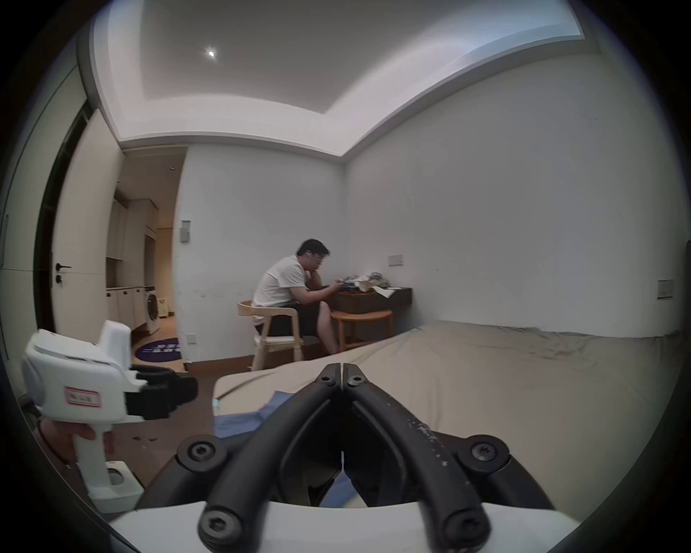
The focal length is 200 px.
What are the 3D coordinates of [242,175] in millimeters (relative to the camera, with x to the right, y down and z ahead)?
(-1091, -1069, 1805)

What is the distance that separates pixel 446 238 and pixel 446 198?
1.013 feet

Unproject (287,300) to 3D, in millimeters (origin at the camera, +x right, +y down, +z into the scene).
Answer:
(-426, 173, 1449)

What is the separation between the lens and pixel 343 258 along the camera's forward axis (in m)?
2.431

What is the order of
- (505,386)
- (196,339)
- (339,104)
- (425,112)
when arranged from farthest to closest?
1. (339,104)
2. (196,339)
3. (425,112)
4. (505,386)

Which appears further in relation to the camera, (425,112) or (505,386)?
(425,112)

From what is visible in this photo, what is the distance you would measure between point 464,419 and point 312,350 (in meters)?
1.444

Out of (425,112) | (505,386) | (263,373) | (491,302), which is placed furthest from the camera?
(425,112)

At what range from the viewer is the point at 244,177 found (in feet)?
5.988

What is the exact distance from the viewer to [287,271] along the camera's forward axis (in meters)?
1.446

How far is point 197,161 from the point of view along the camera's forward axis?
1536 mm

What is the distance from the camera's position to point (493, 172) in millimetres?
1003

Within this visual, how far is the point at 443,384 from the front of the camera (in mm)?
580

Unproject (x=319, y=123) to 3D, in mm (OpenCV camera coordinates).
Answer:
(-314, -1807, 1954)

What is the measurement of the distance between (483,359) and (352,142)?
8.435ft

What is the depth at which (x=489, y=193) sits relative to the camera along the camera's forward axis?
1.060 metres

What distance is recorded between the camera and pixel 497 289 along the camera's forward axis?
3.506ft

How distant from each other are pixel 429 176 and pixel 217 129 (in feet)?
7.336

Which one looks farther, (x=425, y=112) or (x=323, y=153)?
(x=323, y=153)

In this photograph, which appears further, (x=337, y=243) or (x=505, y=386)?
(x=337, y=243)

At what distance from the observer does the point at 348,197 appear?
2.414m

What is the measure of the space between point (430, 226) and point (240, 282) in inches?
69.48

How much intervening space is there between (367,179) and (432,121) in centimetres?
95.7
